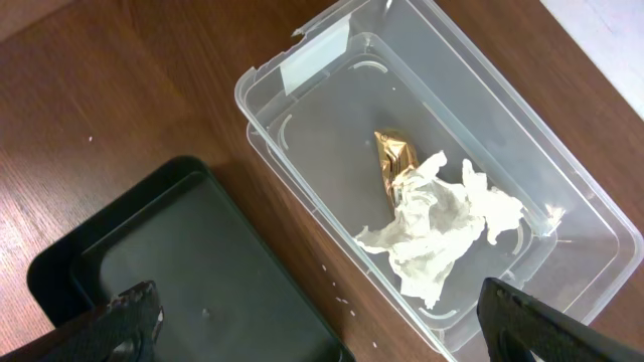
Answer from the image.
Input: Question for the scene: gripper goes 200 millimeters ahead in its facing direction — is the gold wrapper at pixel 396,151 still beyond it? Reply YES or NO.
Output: YES
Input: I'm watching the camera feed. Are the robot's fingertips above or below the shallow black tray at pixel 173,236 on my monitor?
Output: below
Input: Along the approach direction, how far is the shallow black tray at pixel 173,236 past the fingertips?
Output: ~205 millimeters
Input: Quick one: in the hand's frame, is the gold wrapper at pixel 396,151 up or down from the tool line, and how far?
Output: 46 millimeters down
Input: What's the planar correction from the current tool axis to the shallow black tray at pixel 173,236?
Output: 154 millimeters to the left; 127 millimeters down
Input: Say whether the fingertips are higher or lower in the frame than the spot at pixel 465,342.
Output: higher
